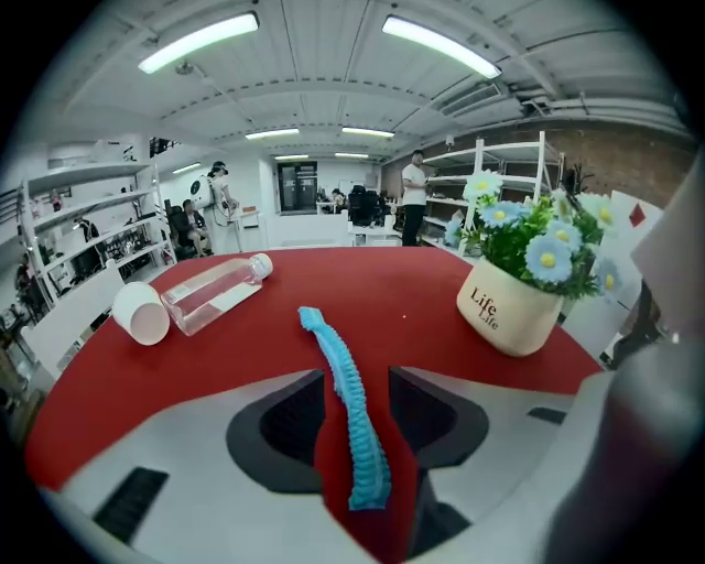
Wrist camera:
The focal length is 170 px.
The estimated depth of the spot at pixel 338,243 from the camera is 70.3cm.
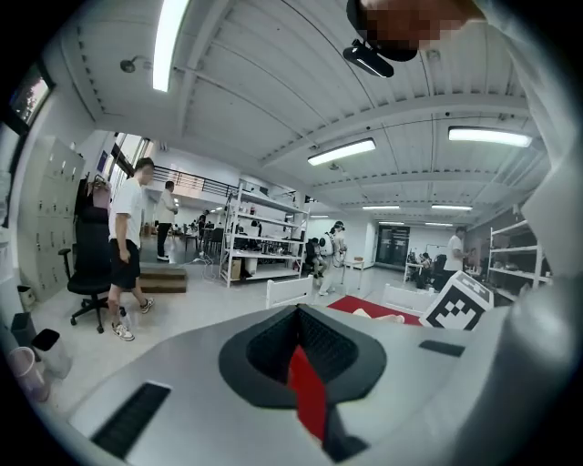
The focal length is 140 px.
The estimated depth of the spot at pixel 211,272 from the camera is 262.4cm.
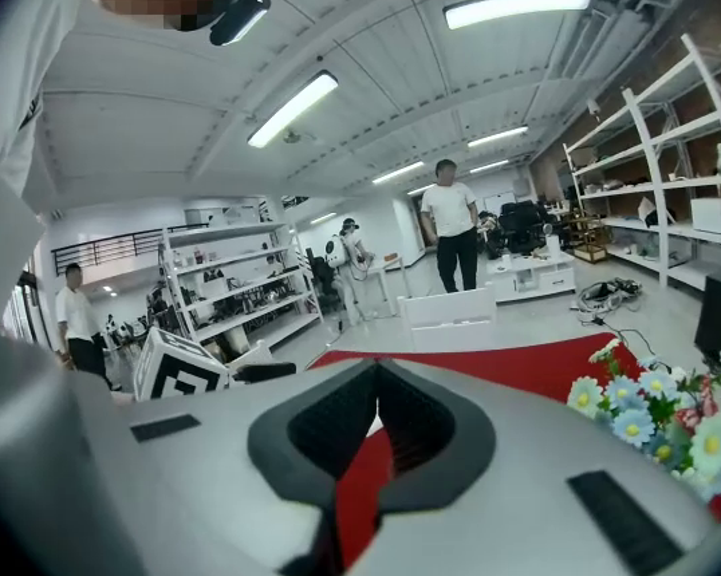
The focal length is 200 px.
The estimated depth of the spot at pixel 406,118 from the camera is 225.4cm.
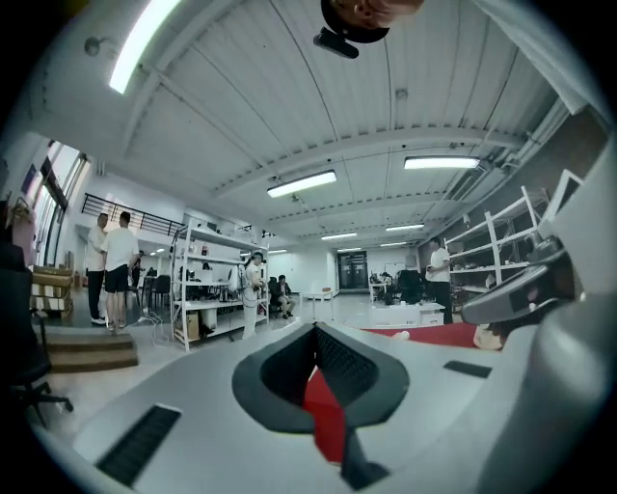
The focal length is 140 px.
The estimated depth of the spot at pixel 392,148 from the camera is 171.9cm.
